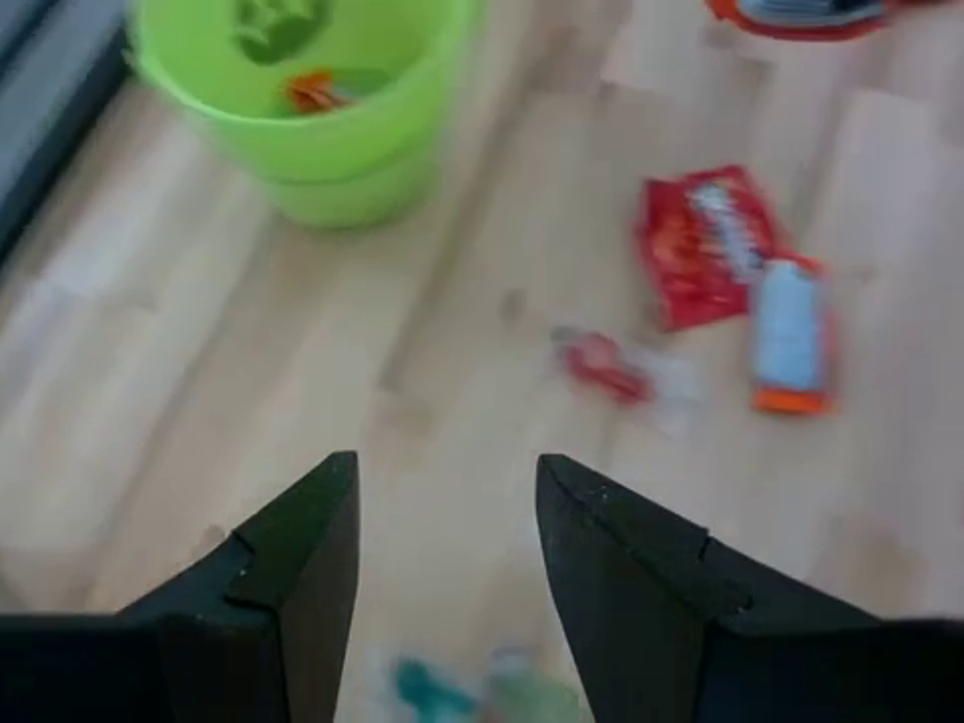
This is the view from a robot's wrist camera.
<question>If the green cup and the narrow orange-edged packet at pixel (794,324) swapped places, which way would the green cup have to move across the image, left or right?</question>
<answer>right</answer>
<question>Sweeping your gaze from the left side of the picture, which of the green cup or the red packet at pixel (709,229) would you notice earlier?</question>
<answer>the green cup</answer>
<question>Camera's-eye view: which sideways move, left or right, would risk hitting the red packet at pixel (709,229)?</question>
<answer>right</answer>
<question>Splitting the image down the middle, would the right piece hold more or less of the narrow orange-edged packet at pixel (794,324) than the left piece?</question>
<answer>more</answer>
